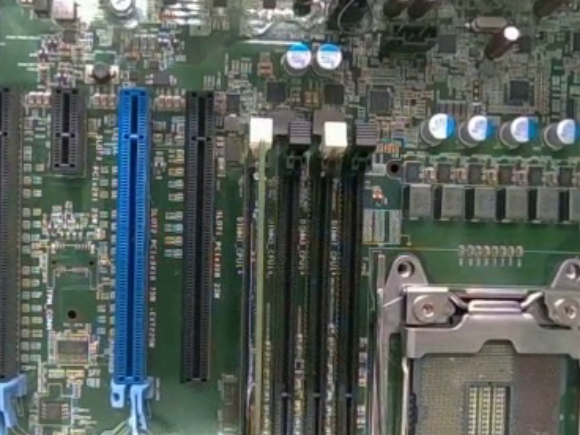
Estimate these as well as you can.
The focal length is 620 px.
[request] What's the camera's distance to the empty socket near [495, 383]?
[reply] Around 204 mm.
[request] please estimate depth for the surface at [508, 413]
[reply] Around 204 mm.
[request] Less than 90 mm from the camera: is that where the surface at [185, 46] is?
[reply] No.
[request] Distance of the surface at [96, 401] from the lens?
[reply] Around 190 mm.
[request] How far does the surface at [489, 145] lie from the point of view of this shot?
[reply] Around 211 mm.
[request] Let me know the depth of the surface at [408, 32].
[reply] Around 203 mm.
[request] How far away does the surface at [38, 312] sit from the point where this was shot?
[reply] Around 189 mm.
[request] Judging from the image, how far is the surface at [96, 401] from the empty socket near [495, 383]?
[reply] Around 129 mm.
